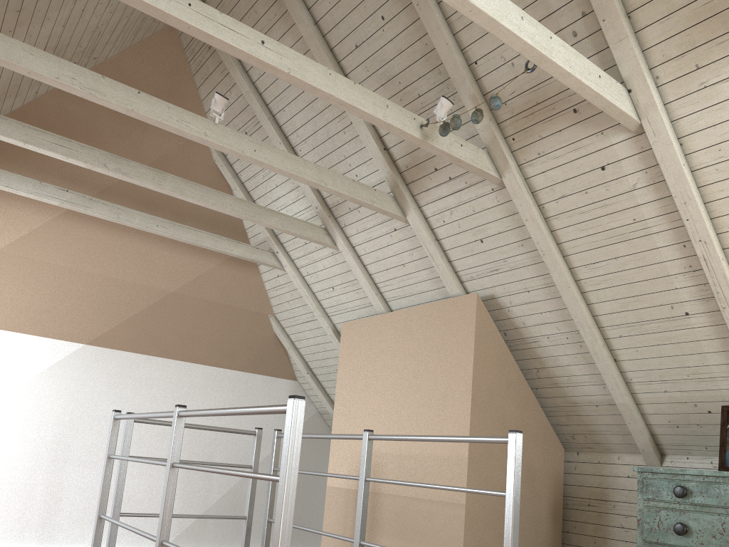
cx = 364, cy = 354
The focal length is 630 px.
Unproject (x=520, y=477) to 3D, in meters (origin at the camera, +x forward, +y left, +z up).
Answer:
(1.94, -0.48, -0.38)

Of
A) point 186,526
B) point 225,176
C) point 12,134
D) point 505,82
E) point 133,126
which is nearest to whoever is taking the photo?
point 505,82

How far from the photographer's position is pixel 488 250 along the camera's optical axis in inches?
114

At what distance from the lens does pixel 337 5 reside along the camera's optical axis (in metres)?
2.61

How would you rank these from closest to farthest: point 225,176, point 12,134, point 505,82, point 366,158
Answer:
point 505,82 → point 12,134 → point 366,158 → point 225,176

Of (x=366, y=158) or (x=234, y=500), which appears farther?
(x=234, y=500)

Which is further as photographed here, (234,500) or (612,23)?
(234,500)

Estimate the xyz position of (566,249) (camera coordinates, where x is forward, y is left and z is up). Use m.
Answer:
(2.62, -0.84, 0.44)

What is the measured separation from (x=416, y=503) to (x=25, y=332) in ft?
8.48

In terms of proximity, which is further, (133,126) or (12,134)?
(133,126)

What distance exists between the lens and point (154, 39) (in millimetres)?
3319

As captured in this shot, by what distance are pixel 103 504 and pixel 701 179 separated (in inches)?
103

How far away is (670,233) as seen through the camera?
230cm

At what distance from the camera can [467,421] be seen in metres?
2.91

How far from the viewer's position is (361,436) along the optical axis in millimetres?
2605

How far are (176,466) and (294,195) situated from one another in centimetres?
199

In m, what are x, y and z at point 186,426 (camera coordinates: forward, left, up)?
(2.97, 0.84, -0.34)

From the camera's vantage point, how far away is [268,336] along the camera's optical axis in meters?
4.60

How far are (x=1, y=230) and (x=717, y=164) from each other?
11.4ft

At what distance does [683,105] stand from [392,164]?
1.28 metres

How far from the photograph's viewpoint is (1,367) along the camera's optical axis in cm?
373

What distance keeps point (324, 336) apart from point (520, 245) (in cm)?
182

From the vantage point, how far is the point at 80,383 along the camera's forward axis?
3985mm
